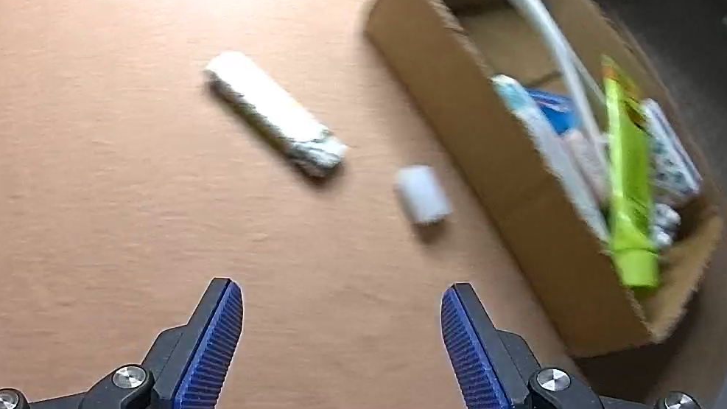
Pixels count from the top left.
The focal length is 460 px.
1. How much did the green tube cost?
The photo can't show what the green tube cost.
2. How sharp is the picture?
Somewhat blurry.
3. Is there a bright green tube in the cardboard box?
Yes, a bright green tube is in the box.
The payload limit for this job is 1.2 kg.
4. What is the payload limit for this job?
1.2 kg.
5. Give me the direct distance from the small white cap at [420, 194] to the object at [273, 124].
The real-world distance between the small white cap at [420, 194] and the object at [273, 124] is approximately 8.2 centimeters.
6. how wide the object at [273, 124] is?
The true width of the object at [273, 124] is 2.5 centimeters.
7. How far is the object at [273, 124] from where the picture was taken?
The object at [273, 124] lies at roughly 22.2 centimeters from the camera.
